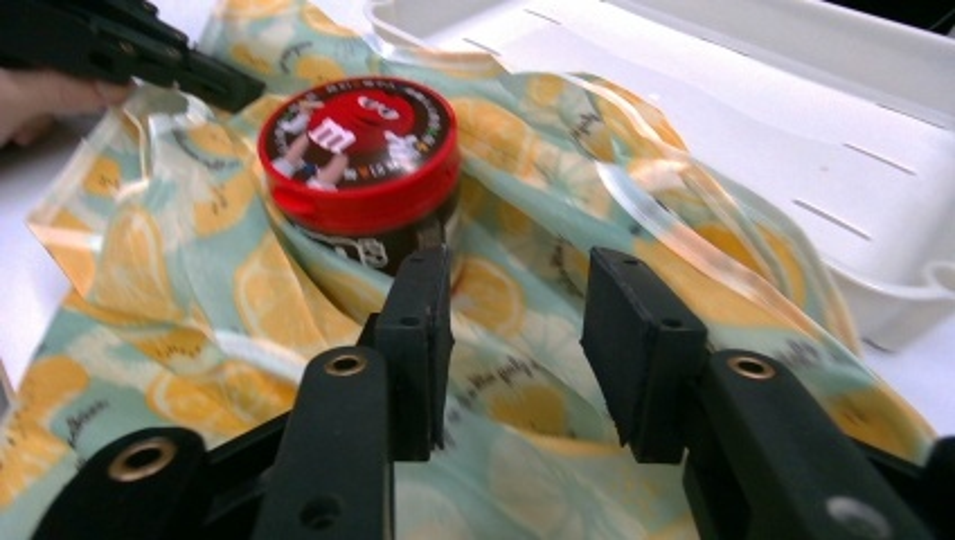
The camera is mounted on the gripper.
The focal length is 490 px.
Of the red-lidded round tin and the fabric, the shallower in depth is the red-lidded round tin.
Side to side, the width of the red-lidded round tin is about 2 in.
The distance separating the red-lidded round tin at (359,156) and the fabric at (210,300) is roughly 3 in.
